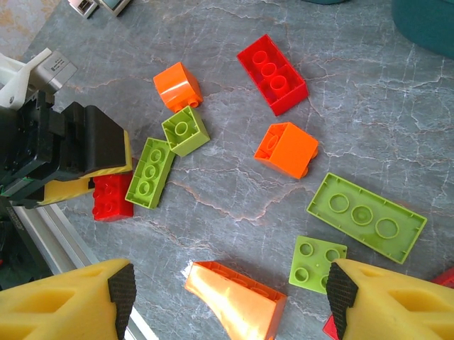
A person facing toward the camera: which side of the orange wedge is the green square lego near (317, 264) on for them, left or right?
left

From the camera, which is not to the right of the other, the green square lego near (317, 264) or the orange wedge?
the orange wedge

